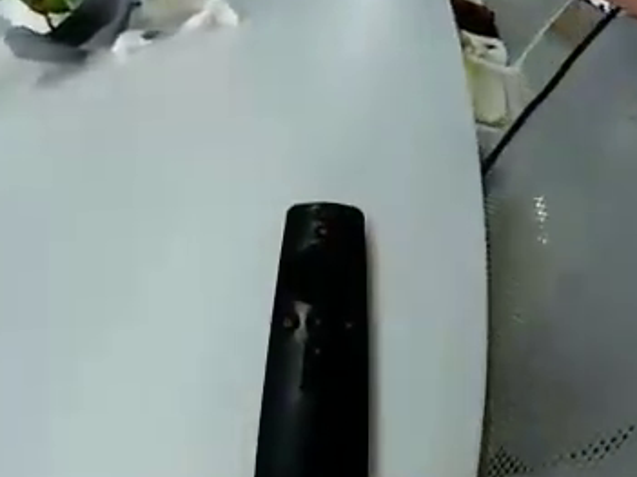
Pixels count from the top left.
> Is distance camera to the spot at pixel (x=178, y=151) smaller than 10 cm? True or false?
False.
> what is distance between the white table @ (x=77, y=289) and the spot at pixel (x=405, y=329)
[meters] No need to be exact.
0.16 m.
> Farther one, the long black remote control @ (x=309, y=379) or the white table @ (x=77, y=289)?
The white table.
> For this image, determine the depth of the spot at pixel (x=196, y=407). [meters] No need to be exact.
0.13 m.
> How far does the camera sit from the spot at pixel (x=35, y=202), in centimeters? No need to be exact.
21 cm.
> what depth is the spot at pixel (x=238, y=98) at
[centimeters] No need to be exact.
28 cm.
